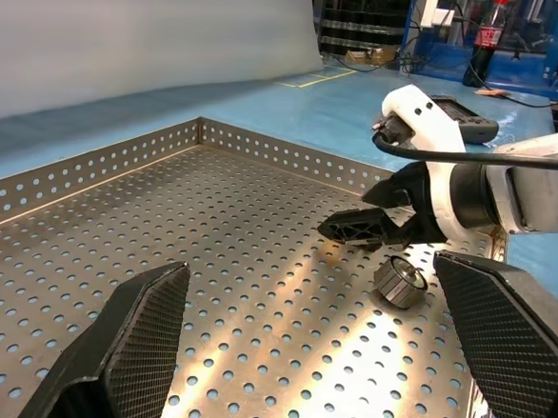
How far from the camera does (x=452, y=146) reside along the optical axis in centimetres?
25.5

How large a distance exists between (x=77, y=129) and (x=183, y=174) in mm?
236

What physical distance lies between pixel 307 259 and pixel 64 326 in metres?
0.196

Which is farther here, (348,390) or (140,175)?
(140,175)

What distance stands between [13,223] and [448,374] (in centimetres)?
37.9

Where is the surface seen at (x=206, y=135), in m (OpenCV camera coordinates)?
(-0.107, -0.106, 0.552)

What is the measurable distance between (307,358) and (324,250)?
0.400 ft

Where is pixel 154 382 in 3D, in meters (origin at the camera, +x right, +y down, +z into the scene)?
(-0.025, 0.036, 0.075)

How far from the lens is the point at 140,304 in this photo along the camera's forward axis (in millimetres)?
75

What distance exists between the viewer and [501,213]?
0.787ft

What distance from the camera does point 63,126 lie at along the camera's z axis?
575 mm

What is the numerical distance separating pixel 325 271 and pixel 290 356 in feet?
0.310

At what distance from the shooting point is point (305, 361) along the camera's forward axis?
0.800 ft

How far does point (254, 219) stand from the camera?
0.388 meters

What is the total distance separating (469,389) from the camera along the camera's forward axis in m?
0.237

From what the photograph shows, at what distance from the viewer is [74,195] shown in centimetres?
39.3

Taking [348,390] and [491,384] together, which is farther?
[348,390]

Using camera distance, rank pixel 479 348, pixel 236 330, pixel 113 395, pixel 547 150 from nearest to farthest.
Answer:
pixel 113 395 → pixel 479 348 → pixel 547 150 → pixel 236 330

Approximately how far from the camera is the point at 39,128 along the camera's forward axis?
55.7cm

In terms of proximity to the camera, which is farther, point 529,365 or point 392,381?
point 392,381

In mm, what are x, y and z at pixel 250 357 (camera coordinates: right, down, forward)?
(-18, 97, 242)

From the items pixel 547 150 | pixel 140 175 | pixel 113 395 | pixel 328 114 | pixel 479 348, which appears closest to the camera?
pixel 113 395

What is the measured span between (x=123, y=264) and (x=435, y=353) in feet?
0.815
